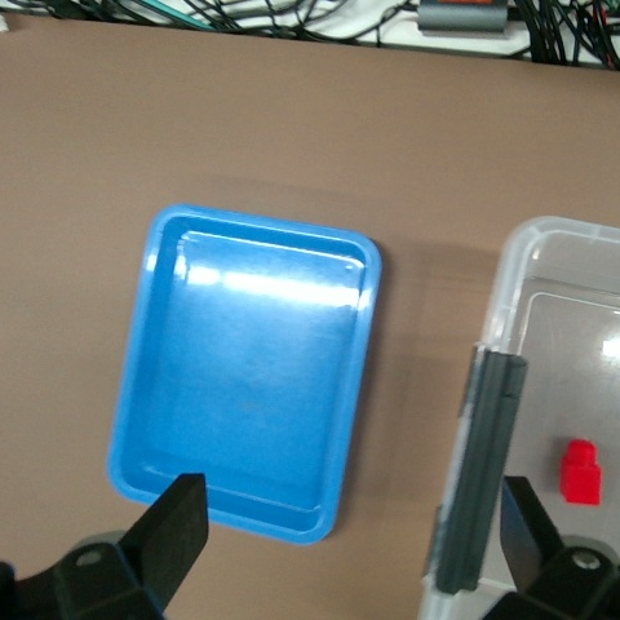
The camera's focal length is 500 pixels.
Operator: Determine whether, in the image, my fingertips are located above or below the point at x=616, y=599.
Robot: The fingertips appear above the point at x=616, y=599 in the image.
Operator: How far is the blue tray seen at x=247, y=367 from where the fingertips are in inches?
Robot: The distance separating the blue tray from the fingertips is 16.4 inches.
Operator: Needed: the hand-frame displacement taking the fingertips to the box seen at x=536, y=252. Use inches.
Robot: Expressed in the hand's own frame, the displacement to the box is 4.8 inches right, 3.6 inches up and 8.5 inches forward.
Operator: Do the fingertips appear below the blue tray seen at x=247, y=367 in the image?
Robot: Yes.
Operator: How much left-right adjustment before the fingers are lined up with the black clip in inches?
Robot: The arm's lateral step to align the jaws with the black clip is 3.2 inches right.
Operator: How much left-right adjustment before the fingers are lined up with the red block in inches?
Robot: The lateral move that lines the hand up with the red block is 7.6 inches right.
